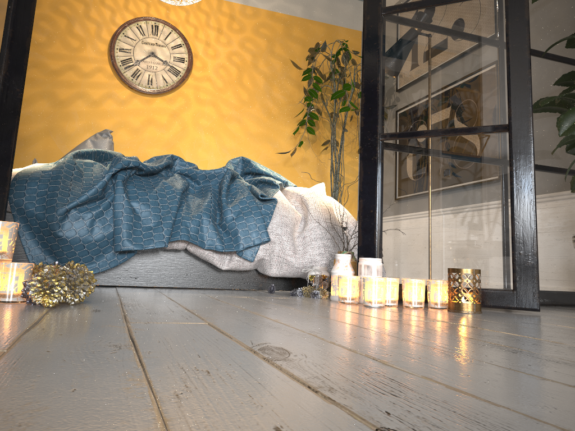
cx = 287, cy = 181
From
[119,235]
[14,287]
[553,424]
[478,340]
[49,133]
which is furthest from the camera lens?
[49,133]

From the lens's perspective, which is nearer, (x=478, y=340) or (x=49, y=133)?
(x=478, y=340)

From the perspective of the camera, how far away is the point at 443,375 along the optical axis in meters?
0.60

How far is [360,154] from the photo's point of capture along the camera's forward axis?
2043mm

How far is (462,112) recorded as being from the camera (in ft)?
6.25

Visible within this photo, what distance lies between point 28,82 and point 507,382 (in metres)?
4.39

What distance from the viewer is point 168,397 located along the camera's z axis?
17.7 inches

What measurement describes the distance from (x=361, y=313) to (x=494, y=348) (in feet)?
1.90

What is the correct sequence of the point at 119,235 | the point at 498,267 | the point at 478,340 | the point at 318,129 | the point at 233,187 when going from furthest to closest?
the point at 318,129
the point at 233,187
the point at 119,235
the point at 498,267
the point at 478,340

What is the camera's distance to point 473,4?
1958mm

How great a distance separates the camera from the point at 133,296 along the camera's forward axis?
1.63 metres

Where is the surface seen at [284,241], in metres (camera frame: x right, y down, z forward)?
(-0.01, 0.27, 2.22)

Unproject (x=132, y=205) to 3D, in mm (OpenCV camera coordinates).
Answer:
(-648, 101, 2081)

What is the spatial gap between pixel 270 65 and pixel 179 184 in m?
2.84

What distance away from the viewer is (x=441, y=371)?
0.63m

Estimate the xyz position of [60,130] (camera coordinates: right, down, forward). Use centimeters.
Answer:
(-189, -43, 413)

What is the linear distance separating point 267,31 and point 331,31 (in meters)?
0.71

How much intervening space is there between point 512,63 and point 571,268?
1.10 meters

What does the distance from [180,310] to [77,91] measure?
352 centimetres

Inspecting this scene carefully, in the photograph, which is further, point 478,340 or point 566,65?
point 566,65

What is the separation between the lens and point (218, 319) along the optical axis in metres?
1.09

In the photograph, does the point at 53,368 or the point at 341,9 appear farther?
the point at 341,9

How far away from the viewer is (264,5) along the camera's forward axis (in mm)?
4949
